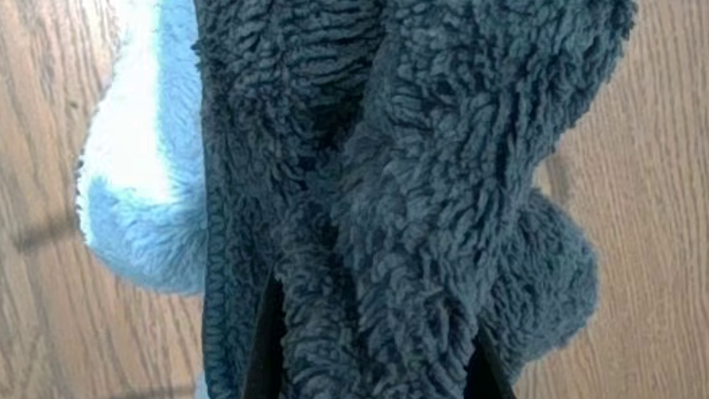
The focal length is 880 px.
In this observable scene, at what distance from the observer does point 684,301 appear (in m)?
0.48

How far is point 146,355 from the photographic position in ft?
1.57

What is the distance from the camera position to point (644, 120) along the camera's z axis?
1.476 ft

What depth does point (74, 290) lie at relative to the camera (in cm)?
46.6

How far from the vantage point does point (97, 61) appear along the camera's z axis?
432 mm

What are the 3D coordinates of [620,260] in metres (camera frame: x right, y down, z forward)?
(0.141, 0.034, 0.472)

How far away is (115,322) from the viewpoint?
0.47 meters

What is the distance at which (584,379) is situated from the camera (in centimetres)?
49.0

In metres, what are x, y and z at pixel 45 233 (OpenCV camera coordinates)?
(-0.166, 0.018, 0.456)

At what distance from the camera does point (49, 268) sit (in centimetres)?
46.2

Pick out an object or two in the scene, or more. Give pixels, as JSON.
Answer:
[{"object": "dark grey fuzzy cloth", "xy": [406, 81]}]

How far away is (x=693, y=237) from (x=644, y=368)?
7.9 cm
